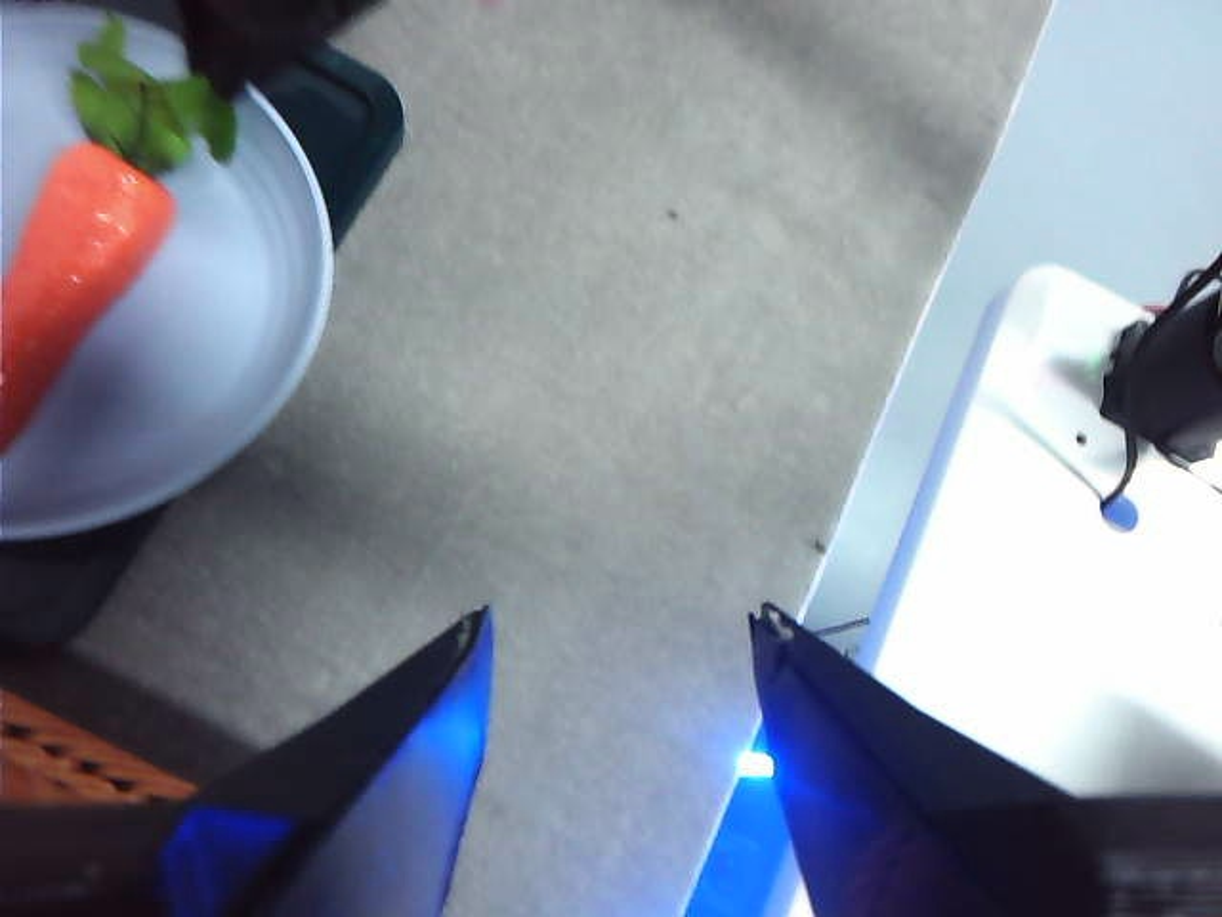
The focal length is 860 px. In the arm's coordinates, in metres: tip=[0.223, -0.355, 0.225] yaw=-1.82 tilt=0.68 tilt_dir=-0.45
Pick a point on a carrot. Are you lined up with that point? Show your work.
Carrot: pixel (79, 249)
Going straight down, the gripper lands at: (539, 697)
Offset right in the image ≈ -0.164 m
Offset up in the image ≈ 0.145 m
Image right, in the arm's axes = (cos(yaw), sin(yaw)) = (cos(-1.82), sin(-1.82)) = (-0.247, -0.969)
Image up, in the arm's axes = (-sin(yaw), cos(yaw)) = (0.969, -0.247)
Move = offset right × image right + offset up × image up = -0.164 × (-0.247, -0.969) + 0.145 × (0.969, -0.247) = (0.181, 0.123) m
Goal = tip + move = (0.223, -0.355) + (0.181, 0.123) = (0.404, -0.232) m
Distance to move = √(0.181² + 0.123²) = 0.219 m
Lined up (within 0.02 m)? 0.219 ≥ 0.02, so no
